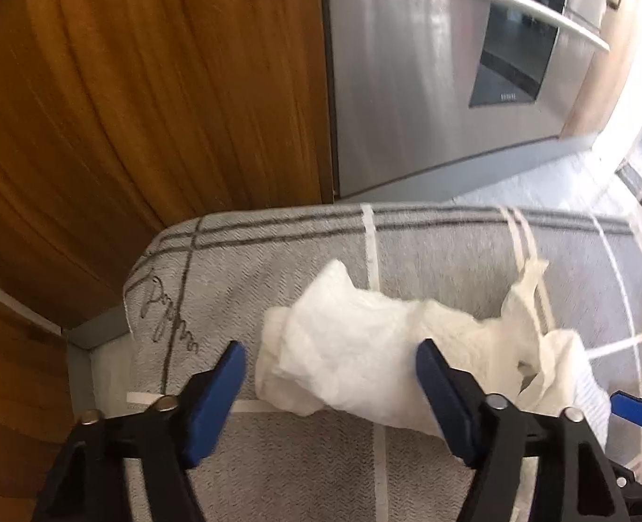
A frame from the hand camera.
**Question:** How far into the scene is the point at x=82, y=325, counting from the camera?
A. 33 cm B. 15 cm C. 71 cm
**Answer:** A.

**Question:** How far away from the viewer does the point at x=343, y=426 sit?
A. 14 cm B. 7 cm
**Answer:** A.

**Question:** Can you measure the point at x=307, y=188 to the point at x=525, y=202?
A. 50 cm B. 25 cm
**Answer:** A.

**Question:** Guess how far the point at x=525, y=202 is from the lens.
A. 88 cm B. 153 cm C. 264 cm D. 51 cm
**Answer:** D.

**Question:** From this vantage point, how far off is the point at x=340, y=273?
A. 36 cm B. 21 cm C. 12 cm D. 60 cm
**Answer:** C.

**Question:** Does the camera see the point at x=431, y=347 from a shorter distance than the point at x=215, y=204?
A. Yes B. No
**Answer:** A.

